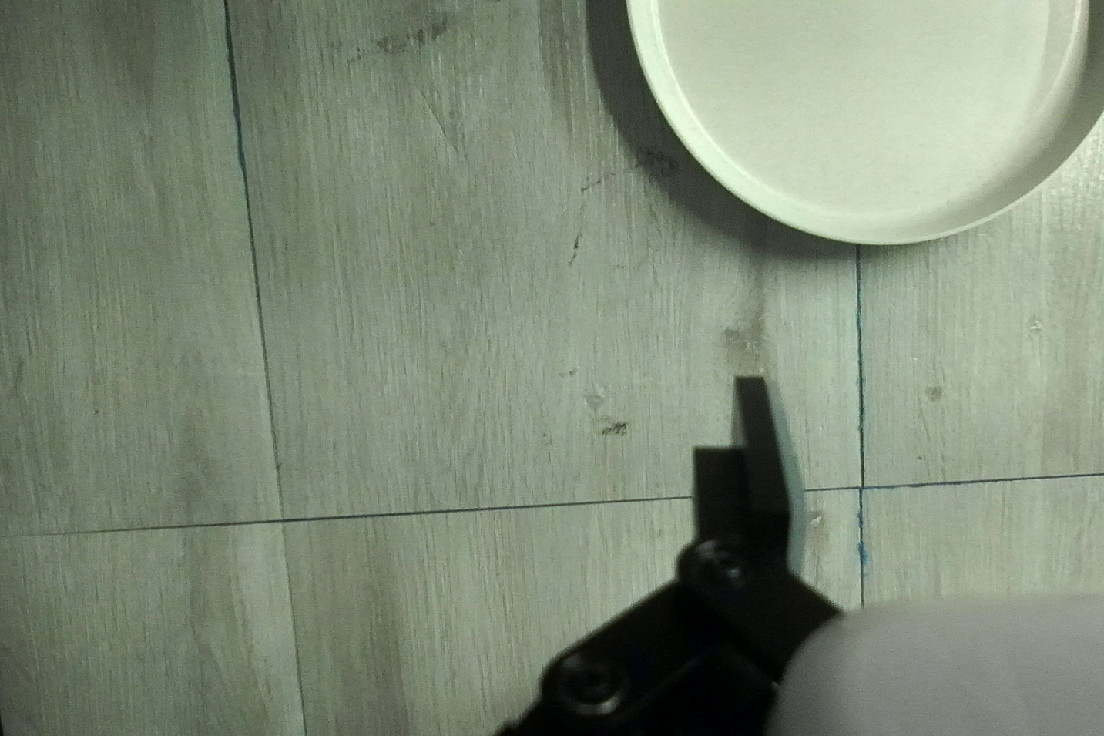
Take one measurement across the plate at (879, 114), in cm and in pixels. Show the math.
True span ≈ 21.2 cm
Edge pixels: (669, 122), (1095, 122)
Span in the image = 1095 − 669 = 426 px
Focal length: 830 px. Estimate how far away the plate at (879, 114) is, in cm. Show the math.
Depth = focal length × true span / span in the image = 830 × 21.2 / 426 = 41.3 cm
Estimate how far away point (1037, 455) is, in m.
0.45
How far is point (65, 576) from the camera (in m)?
0.43
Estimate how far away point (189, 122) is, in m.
0.41
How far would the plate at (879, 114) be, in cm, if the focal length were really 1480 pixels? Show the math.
Depth = focal length × true span / span in the image = 1480 × 21.2 / 426 = 73.7 cm
